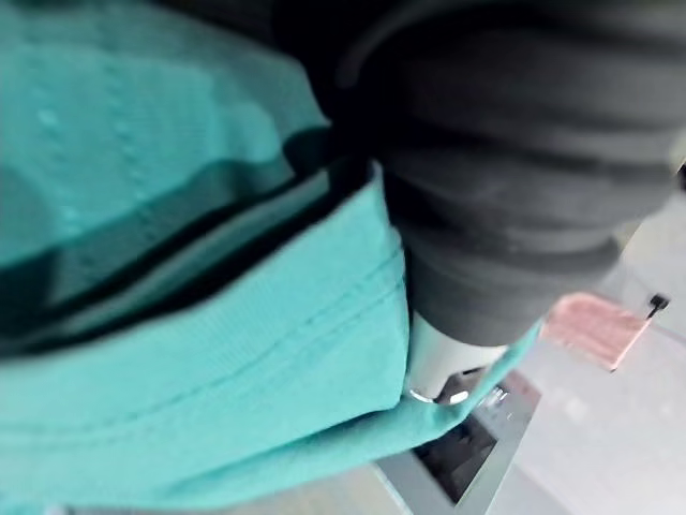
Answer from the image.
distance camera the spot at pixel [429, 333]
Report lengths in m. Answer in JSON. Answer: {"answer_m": 0.076}
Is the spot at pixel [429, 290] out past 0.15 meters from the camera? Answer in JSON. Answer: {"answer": false}
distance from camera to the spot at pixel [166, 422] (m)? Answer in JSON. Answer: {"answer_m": 0.056}
